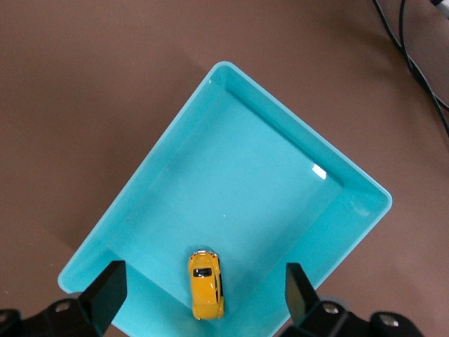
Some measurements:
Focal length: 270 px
* **the yellow beetle car at [208, 305] forward offset from the fingertips along the gripper's axis:** 20 cm
* **the yellow beetle car at [208, 305] left or right of hand:** left
